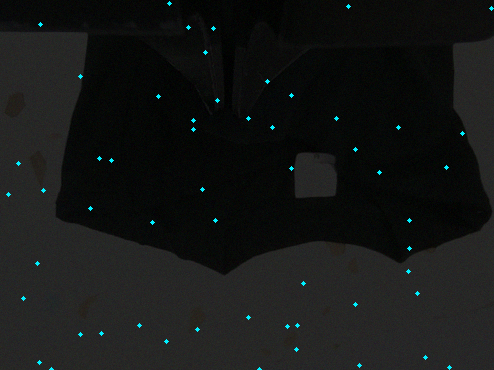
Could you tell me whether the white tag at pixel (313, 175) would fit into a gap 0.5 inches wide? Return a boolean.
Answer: False
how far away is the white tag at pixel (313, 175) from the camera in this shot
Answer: 9.9 inches.
